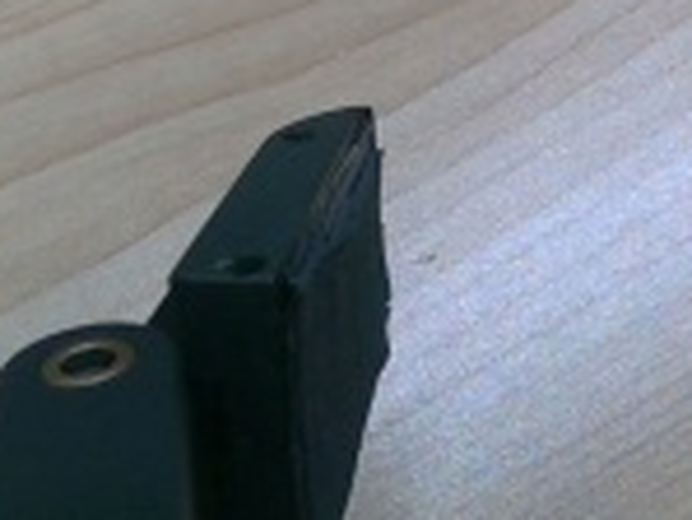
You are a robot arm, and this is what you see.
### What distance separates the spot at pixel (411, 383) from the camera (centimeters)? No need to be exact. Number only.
15

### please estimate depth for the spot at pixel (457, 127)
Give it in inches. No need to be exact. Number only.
6

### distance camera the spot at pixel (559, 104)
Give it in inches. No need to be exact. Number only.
7

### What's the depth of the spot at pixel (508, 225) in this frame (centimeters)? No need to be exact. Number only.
16

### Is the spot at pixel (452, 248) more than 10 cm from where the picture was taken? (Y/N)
Y

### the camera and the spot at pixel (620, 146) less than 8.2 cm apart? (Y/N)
N

